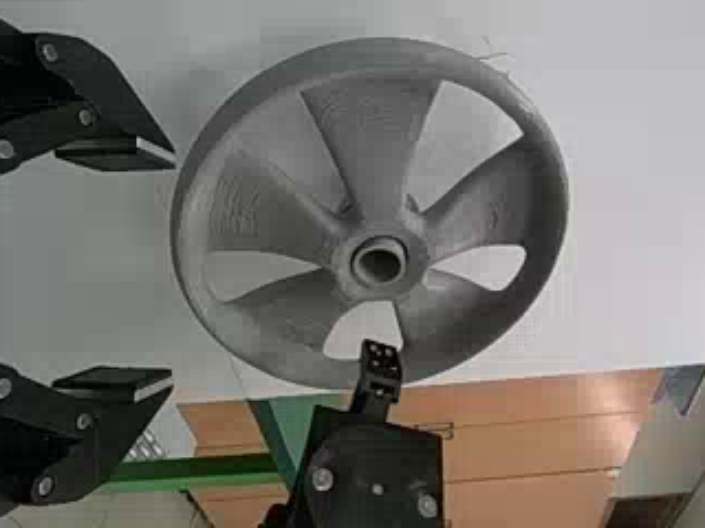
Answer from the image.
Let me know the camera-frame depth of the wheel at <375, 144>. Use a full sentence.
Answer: Seen from the camera, the wheel at <375, 144> lies at a depth of 0.307 m.
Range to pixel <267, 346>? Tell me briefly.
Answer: Measured from the camera, pixel <267, 346> is 0.392 m away.
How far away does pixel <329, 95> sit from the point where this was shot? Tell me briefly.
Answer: The distance between the lens and pixel <329, 95> is 0.291 m.
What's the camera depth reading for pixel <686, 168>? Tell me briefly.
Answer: The photo places pixel <686, 168> at a depth of 0.405 m.
